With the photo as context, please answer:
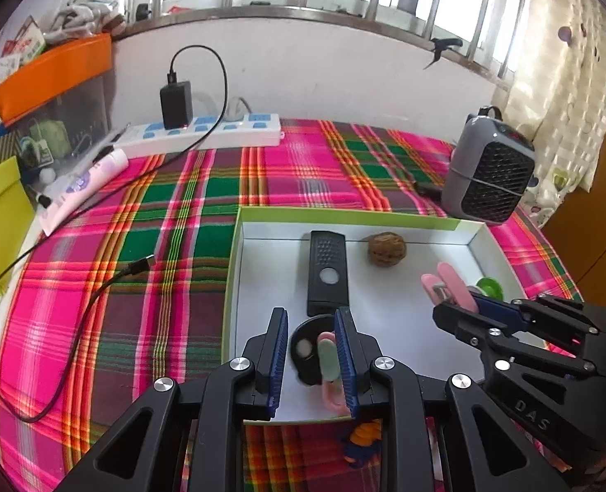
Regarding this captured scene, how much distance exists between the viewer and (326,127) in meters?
0.404

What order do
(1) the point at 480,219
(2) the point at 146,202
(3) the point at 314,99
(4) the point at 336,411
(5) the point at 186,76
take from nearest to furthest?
(4) the point at 336,411 < (2) the point at 146,202 < (1) the point at 480,219 < (5) the point at 186,76 < (3) the point at 314,99

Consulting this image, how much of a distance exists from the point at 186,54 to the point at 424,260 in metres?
0.508

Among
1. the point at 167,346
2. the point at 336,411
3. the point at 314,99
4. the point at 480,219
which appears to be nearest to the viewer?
the point at 336,411

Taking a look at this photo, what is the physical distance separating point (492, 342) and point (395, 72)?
1.744 feet

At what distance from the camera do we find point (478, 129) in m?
0.194

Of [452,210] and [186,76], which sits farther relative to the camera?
[186,76]

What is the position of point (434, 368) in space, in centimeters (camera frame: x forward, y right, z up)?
(14.7, 9.3, -8.7)

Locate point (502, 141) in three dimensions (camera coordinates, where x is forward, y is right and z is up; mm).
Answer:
(184, 204, 110)

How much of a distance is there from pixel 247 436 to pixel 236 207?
192 millimetres

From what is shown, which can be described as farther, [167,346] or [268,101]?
[268,101]

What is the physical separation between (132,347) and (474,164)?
1.126 feet

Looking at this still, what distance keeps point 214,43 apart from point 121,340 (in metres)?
0.477

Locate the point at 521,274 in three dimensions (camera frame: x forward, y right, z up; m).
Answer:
(0.222, 0.265, -0.034)

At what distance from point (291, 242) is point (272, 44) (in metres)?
0.398

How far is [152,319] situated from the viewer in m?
0.151

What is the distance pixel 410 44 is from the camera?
0.365m

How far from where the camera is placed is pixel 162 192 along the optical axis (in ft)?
0.795

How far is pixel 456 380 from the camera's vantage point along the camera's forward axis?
2.46 inches

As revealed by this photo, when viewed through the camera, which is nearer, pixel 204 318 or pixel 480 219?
pixel 204 318

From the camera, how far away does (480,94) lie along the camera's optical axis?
44.3cm

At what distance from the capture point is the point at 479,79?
1.353 feet

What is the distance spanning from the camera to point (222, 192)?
248mm
